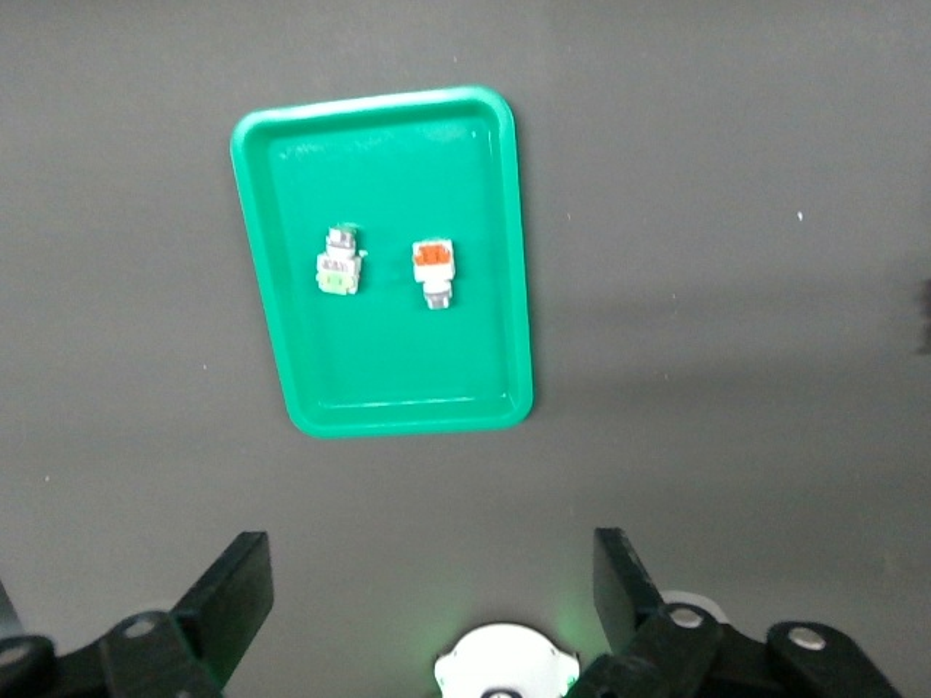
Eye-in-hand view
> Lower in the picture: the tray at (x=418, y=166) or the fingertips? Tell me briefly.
In the picture, the fingertips appear lower than the tray at (x=418, y=166).
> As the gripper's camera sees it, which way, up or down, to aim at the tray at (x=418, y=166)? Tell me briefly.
Up in the wrist-cam view.
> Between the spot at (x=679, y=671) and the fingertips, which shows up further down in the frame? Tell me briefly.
The spot at (x=679, y=671) is further down in the frame.
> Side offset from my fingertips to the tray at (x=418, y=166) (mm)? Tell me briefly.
Just about 40 mm left.
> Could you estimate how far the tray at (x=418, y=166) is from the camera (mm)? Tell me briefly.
Close to 540 mm.
